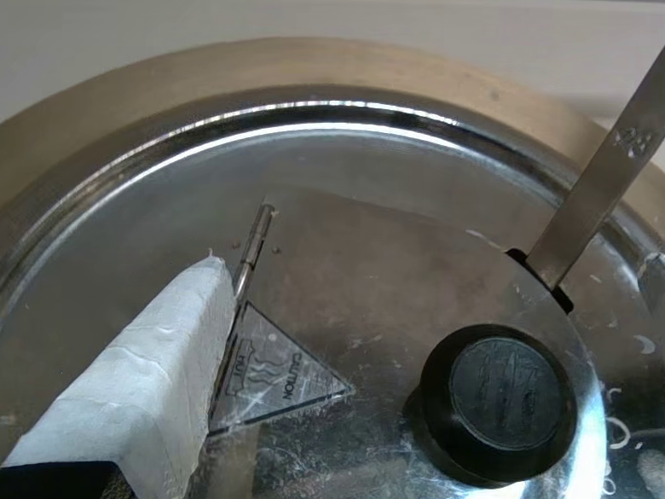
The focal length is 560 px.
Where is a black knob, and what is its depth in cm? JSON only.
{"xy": [489, 410], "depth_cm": 14.9}
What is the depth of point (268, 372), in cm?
16.7
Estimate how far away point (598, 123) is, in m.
0.252
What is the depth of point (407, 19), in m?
0.272
